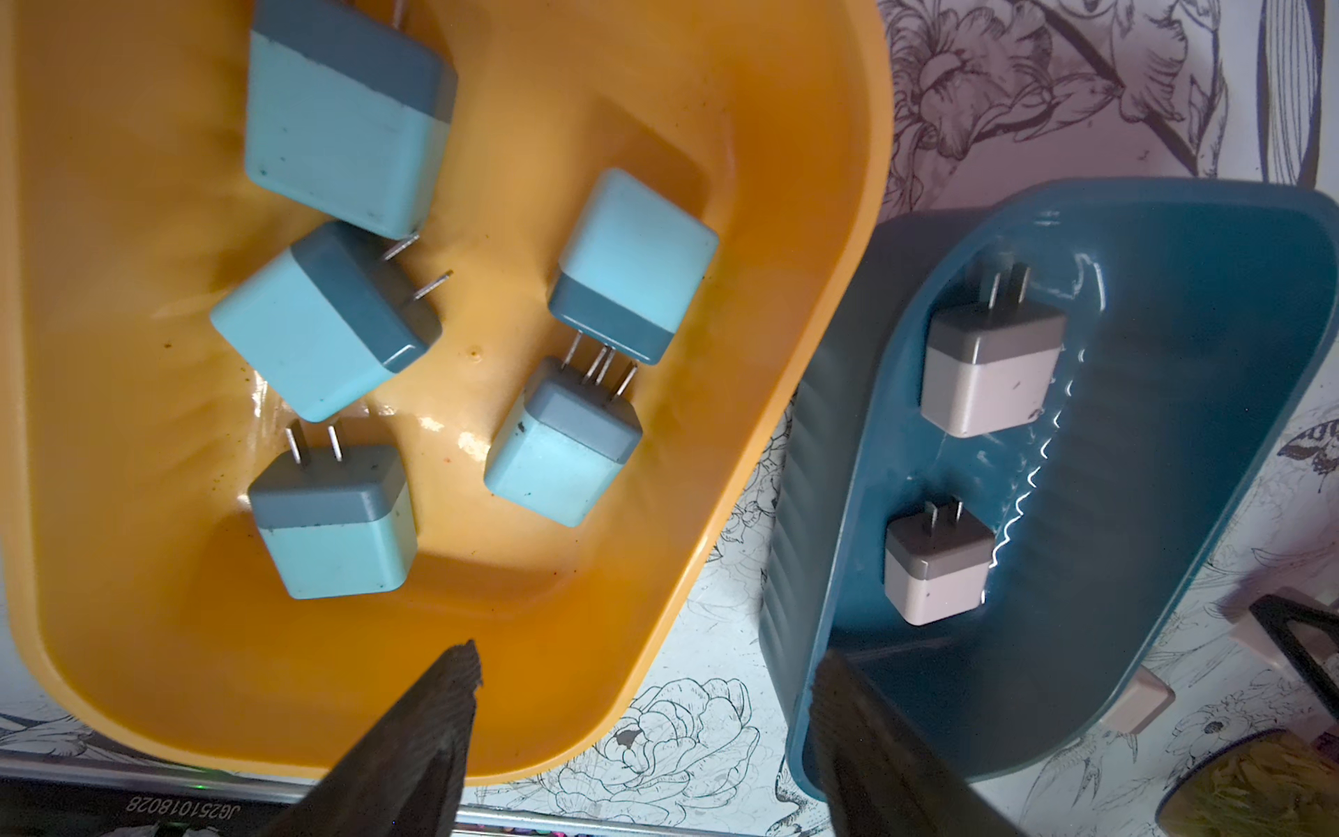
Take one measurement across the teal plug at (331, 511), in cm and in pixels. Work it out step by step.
Physical size ≈ 5.0 cm
Edges: (320, 448), (347, 595)
Apparent size = √((347 − 320)² + (595 − 448)²) = 149 px
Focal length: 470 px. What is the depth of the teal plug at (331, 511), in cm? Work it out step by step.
Depth = focal length × physical size ÷ apparent size = 470 × 5.0 ÷ 149 = 15.8 cm
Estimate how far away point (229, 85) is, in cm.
11.9
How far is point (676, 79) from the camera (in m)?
0.150
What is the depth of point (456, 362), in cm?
17.3
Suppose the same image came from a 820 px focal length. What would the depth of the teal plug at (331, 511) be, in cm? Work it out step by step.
Depth = focal length × physical size ÷ apparent size = 820 × 5.0 ÷ 149 = 27.5 cm
